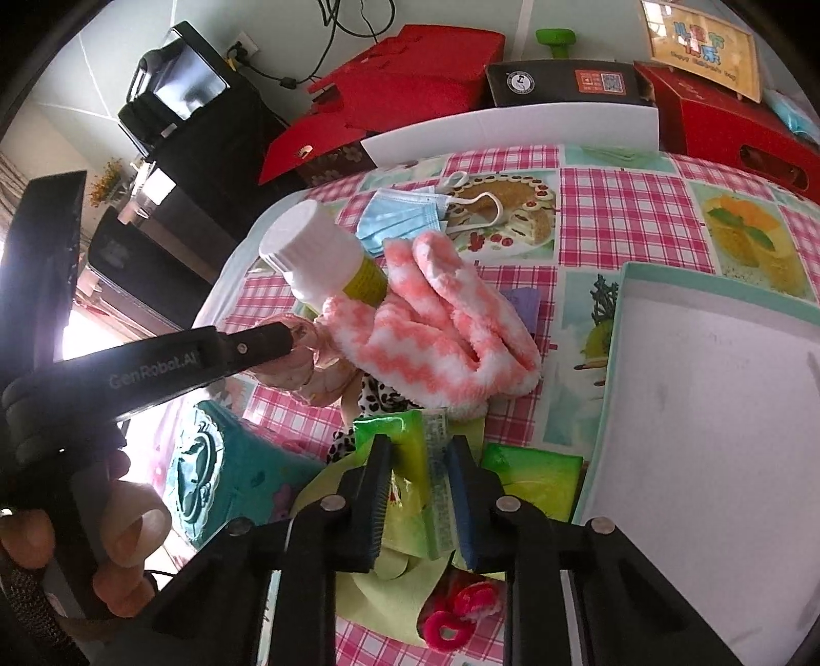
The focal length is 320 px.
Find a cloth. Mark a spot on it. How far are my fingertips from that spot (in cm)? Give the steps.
Where the fingertips would meet: pixel (418, 448), depth ≈ 12.9 cm
Cloth: pixel (445, 338), depth ≈ 14.4 cm
Ahead = object depth - fingertip depth = 14.4 - 12.9 = 1.5 cm
Right of the fingertips ≈ 1.3 cm
Down from the fingertips ≈ -4.7 cm
Distance = √(ahead² + right² + down²) = √(1.5² + 1.3² + (-4.7)²) = 5.1 cm
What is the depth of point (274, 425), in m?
0.244
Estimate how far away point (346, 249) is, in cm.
18.7
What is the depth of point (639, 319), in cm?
14.9
